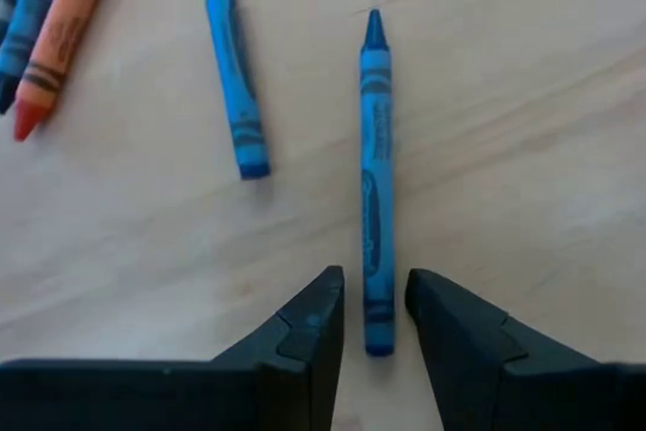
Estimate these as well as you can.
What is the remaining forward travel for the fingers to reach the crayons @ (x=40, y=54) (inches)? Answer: About 1.0in, forward only.
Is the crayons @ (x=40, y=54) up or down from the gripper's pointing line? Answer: Go up.
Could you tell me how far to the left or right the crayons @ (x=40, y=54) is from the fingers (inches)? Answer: Estimate: 4.0in left.
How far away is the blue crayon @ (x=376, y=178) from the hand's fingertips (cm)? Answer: roughly 3.1cm
